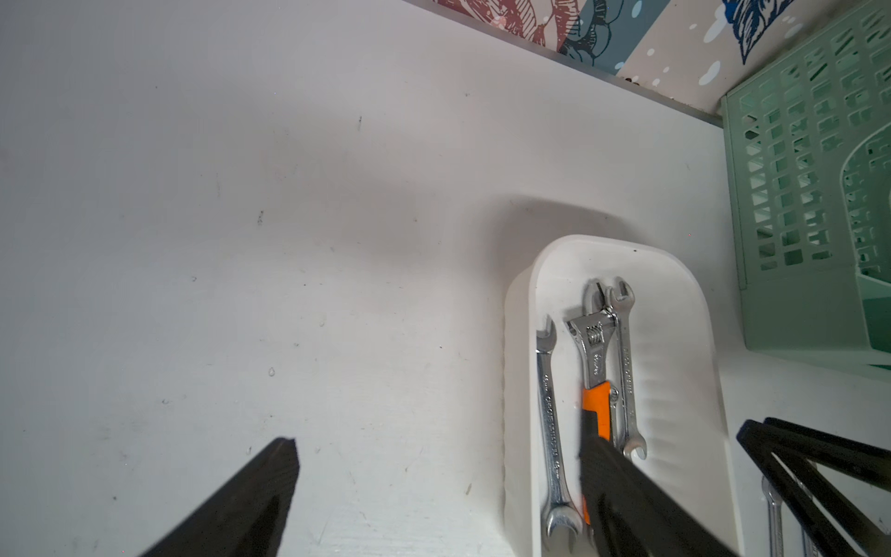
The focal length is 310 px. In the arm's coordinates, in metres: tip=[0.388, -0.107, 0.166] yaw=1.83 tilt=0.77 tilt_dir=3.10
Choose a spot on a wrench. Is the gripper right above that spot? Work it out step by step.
Wrench: at (561, 515)
Spot straight below the gripper: (385, 395)
Gap right in the picture ≈ 0.143 m
Gap up in the picture ≈ -0.089 m
Picture right, in the arm's axes = (cos(yaw), sin(yaw)) = (cos(1.83), sin(1.83)) = (-0.256, 0.967)
Picture up, in the arm's axes = (-sin(yaw), cos(yaw)) = (-0.967, -0.256)
Move = gap right × picture right + gap up × picture up = 0.143 × (-0.256, 0.967) + (-0.089) × (-0.967, -0.256) = (0.049, 0.161) m
Target = tip + move = (0.388, -0.107) + (0.049, 0.161) = (0.437, 0.054) m
Distance to move = √(0.049² + 0.161²) = 0.168 m
Lined up (within 0.02 m)? 0.168 ≥ 0.02, so no
